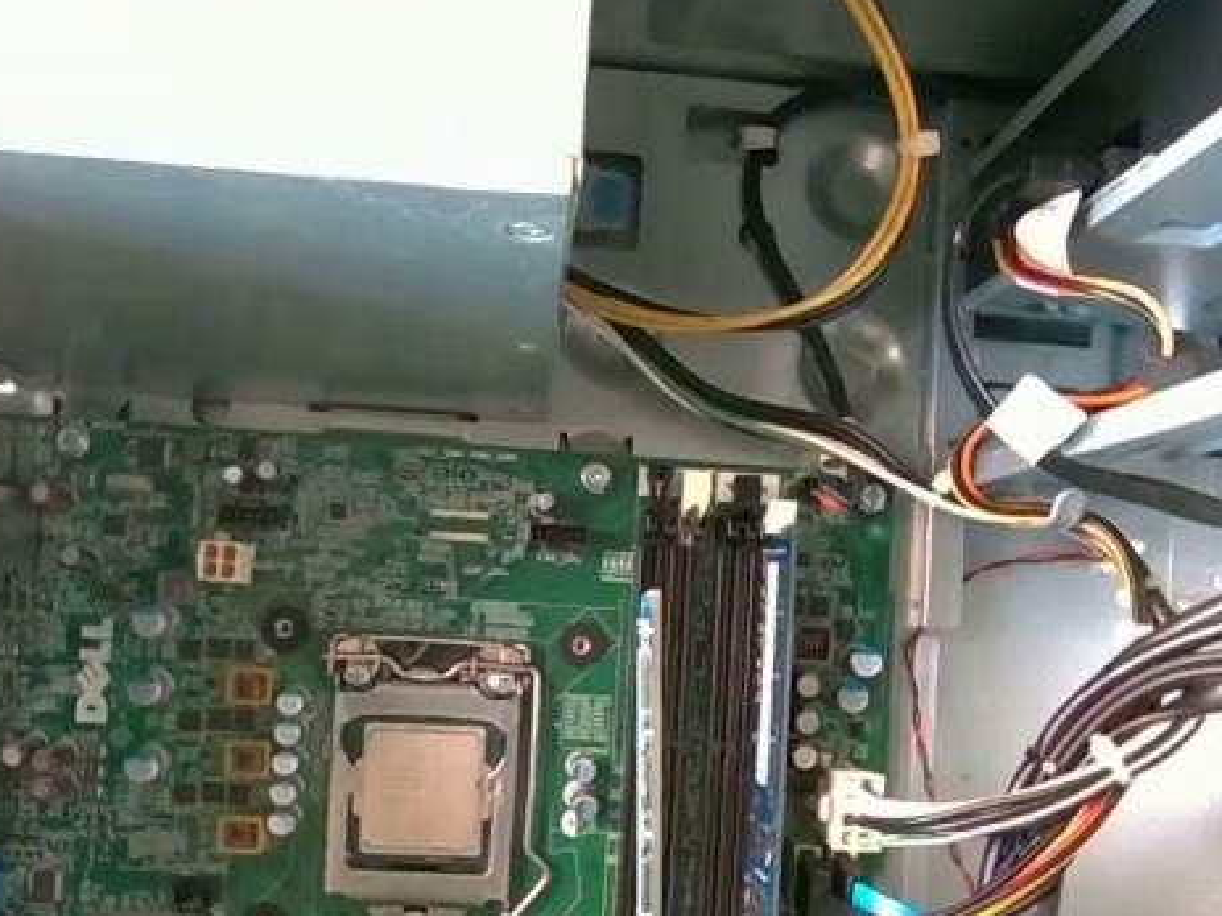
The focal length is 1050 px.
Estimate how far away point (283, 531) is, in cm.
26.6
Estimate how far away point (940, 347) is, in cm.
28.5
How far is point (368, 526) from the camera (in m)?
0.268
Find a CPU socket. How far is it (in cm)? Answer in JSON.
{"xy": [439, 714], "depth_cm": 26.3}
